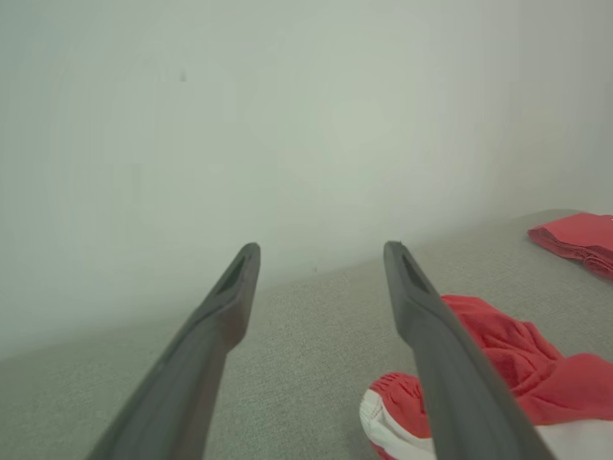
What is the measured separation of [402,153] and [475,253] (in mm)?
224

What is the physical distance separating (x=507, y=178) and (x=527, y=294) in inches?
17.17

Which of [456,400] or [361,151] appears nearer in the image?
[456,400]

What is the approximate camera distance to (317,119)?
0.479 m

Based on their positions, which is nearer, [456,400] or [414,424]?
[456,400]

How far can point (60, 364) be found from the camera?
31.0 centimetres

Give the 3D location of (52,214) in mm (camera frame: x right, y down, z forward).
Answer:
(-329, -20, 402)

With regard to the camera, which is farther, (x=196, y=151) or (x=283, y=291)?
(x=196, y=151)

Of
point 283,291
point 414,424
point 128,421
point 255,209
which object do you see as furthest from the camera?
point 255,209

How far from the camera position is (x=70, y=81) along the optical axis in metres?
0.362

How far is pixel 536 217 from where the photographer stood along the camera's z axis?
55.5 centimetres

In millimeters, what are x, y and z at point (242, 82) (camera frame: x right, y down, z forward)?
(-85, -199, 427)

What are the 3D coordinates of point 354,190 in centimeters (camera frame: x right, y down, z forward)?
(8.6, -6.9, 54.8)

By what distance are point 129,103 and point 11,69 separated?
0.121 meters

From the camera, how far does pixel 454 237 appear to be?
48.6 centimetres

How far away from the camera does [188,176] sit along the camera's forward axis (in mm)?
445

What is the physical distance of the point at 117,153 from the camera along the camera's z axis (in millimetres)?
405

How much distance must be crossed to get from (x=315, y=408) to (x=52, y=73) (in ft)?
1.481

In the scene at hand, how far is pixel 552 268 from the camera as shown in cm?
38.0

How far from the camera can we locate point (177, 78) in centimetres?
39.9

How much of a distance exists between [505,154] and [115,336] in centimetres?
76.2

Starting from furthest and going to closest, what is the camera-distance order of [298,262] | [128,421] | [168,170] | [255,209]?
[298,262], [255,209], [168,170], [128,421]

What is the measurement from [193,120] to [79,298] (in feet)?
1.010
